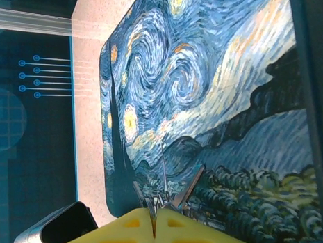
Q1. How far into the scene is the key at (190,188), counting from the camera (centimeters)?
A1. Depth: 10.7 centimeters.

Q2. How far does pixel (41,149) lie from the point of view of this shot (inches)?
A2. Depth: 29.6 inches.

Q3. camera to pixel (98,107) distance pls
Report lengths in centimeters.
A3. Depth: 51.0 centimeters.

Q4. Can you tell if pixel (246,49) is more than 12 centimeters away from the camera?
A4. No

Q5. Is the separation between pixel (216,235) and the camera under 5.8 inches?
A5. Yes

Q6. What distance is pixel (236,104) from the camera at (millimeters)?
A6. It's about 85 millimeters away.

